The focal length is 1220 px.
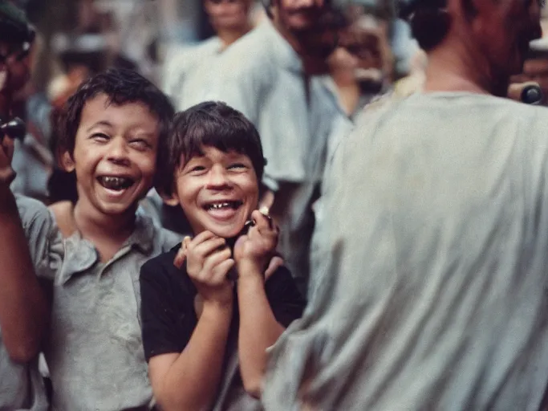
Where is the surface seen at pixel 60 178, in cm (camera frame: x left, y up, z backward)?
(72, 9, -415)

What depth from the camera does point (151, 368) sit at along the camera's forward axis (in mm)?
3094

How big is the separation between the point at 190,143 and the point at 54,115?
1057mm

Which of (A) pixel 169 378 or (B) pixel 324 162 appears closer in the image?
(A) pixel 169 378

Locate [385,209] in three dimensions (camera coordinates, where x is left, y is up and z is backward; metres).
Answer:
(-0.23, -0.01, -2.52)

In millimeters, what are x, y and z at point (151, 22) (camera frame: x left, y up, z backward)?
(1514, 2252, -15076)

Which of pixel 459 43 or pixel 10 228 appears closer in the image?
pixel 459 43

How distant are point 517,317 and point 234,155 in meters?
1.09

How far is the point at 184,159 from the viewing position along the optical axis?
10.9 feet

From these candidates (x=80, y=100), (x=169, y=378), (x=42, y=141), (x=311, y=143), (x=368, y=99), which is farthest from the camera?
(x=368, y=99)

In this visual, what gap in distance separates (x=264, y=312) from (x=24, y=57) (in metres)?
1.63

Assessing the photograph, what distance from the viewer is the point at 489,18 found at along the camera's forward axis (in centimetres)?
259

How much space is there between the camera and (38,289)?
3.33 metres

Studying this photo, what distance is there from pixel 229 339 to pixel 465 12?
3.44 feet

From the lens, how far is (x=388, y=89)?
740 cm

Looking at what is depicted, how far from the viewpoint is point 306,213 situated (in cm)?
492

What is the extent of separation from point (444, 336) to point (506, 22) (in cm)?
69

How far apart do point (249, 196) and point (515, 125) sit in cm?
98

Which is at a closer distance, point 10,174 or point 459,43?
point 459,43

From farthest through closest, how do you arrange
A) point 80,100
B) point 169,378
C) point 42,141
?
1. point 42,141
2. point 80,100
3. point 169,378

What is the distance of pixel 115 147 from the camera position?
344 centimetres

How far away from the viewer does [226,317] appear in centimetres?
301

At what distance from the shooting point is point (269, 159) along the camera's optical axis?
479 centimetres
